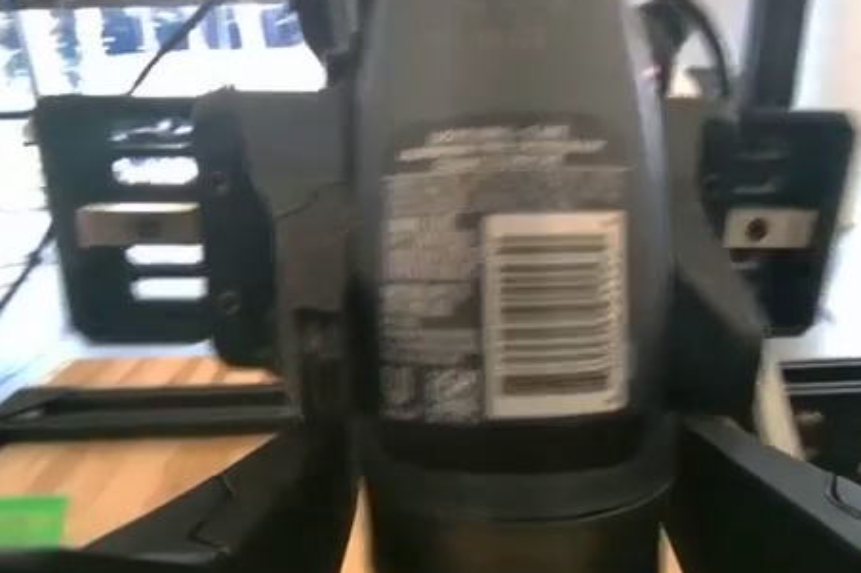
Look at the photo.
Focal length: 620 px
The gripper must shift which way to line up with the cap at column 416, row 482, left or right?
Left
